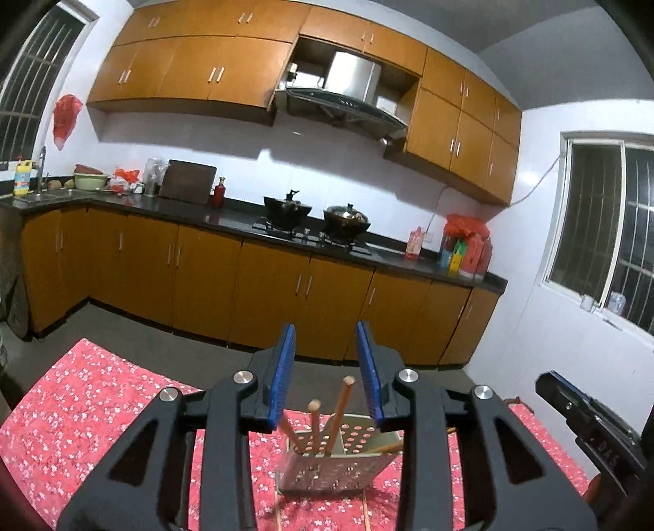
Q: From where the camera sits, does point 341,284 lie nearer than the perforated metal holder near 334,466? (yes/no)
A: no
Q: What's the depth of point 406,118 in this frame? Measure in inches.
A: 59.3in
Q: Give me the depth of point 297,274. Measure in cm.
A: 138.3cm
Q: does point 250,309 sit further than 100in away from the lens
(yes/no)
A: no
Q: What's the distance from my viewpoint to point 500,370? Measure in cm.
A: 149.1cm
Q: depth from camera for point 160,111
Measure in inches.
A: 55.6in
